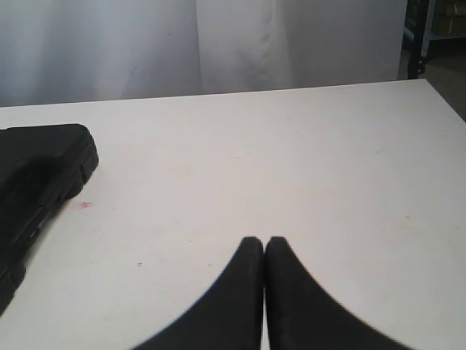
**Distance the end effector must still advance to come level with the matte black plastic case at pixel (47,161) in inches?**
It's 12.4 inches.

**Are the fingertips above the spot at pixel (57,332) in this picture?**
Yes.

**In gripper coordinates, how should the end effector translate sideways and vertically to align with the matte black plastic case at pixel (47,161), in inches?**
The gripper should go 8.9 inches to the left and 2.4 inches down.

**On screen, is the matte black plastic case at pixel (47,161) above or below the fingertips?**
The matte black plastic case at pixel (47,161) appears above the fingertips in the camera image.

